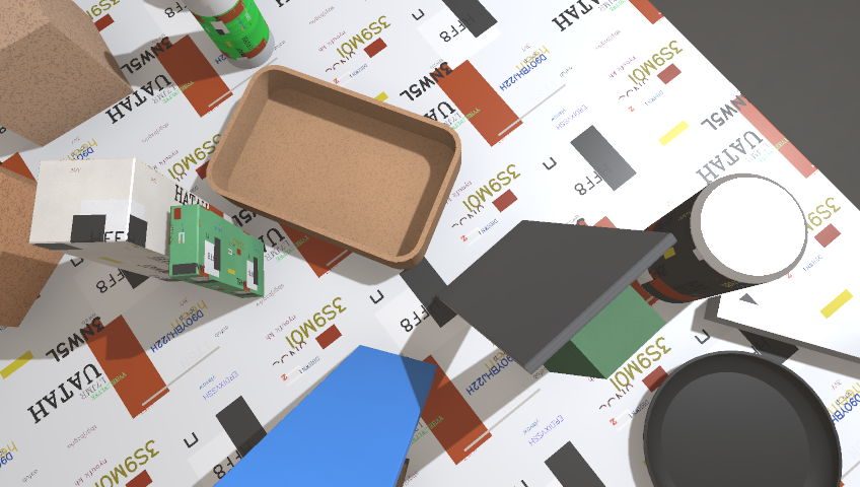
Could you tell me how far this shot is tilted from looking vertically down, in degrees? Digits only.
12
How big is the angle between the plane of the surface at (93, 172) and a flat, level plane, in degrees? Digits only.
0
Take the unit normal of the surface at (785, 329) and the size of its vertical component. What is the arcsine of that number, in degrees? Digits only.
89
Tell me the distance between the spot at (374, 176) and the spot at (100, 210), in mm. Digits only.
209
